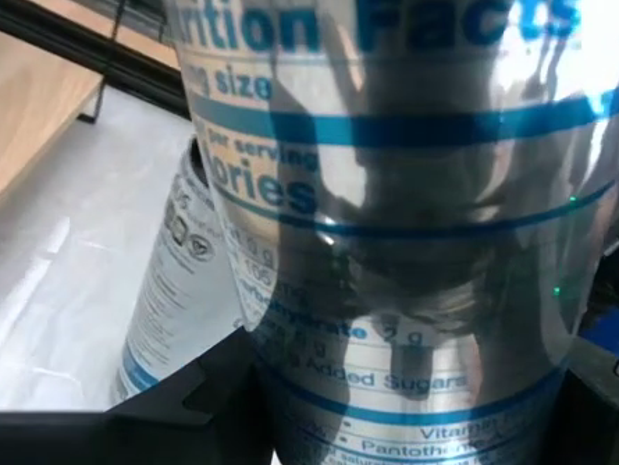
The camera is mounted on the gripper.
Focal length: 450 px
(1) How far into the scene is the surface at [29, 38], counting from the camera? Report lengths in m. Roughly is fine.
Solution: It's roughly 0.45 m from the lens.
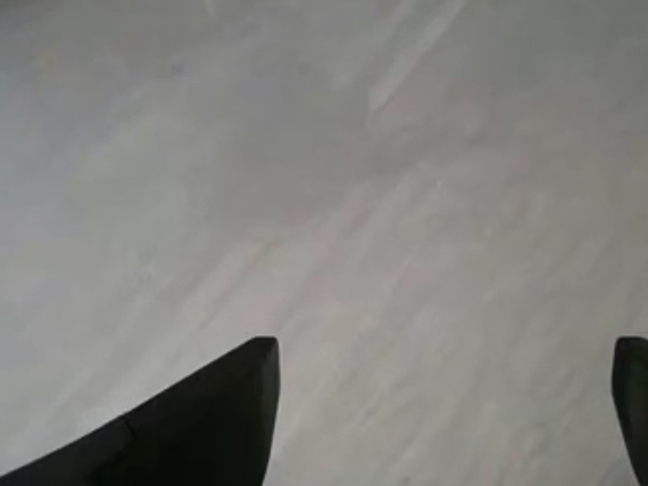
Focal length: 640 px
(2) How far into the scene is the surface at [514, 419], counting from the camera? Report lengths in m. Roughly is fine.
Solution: It's roughly 0.20 m from the lens.
